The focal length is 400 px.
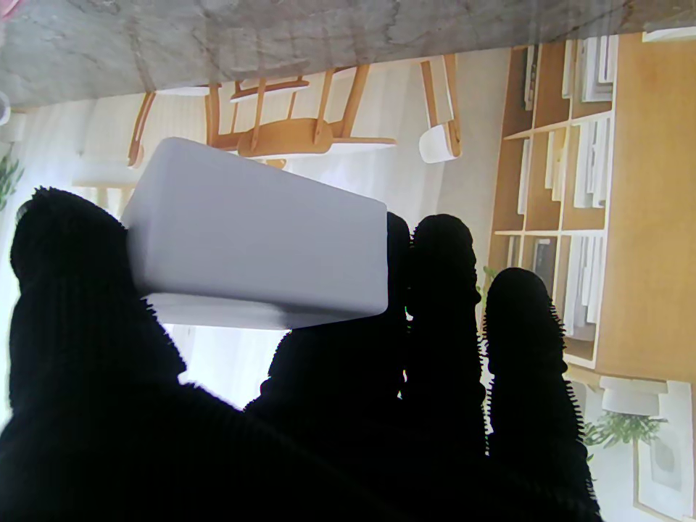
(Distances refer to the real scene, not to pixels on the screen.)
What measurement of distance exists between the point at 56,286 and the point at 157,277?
0.050 feet

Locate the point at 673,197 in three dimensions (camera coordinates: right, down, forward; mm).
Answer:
(317, -62, 381)

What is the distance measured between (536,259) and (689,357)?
0.164 m

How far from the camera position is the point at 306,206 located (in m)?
0.091

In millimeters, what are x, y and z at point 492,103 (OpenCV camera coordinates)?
(172, -187, 470)

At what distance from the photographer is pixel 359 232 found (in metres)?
0.096

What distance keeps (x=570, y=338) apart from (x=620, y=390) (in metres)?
0.069

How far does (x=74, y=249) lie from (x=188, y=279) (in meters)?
0.020

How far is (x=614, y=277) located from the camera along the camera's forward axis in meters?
0.390

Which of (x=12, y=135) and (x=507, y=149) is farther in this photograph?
(x=12, y=135)

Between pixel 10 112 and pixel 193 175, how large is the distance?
1100mm

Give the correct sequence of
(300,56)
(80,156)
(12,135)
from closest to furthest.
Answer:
(300,56), (80,156), (12,135)

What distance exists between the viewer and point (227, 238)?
0.080 meters

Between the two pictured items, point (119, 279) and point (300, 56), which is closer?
point (119, 279)

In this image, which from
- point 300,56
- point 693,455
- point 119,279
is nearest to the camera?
point 119,279

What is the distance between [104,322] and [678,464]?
52.3 cm

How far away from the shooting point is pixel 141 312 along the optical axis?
69 mm

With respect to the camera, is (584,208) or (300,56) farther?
(300,56)

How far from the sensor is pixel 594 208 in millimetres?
407

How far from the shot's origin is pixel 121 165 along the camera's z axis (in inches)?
28.54

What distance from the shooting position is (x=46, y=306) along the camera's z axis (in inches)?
2.52

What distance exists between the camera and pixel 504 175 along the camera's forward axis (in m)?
0.449

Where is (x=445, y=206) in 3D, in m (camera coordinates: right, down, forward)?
(0.116, -0.065, 0.473)
